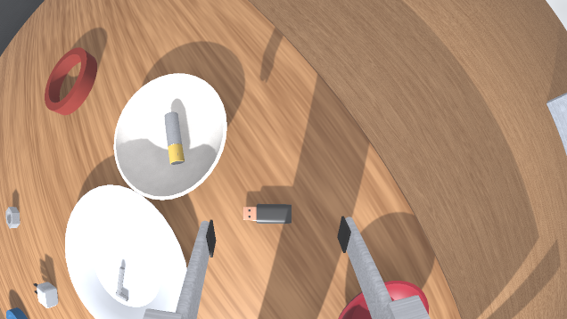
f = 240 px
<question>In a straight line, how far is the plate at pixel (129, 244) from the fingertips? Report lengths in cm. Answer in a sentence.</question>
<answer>It's 17.5 centimetres.</answer>
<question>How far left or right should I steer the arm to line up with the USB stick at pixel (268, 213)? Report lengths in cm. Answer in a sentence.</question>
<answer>It's 0.3 centimetres to the left.</answer>
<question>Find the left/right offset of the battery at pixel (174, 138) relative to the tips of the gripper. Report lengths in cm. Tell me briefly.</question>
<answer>9.1 centimetres to the left.</answer>
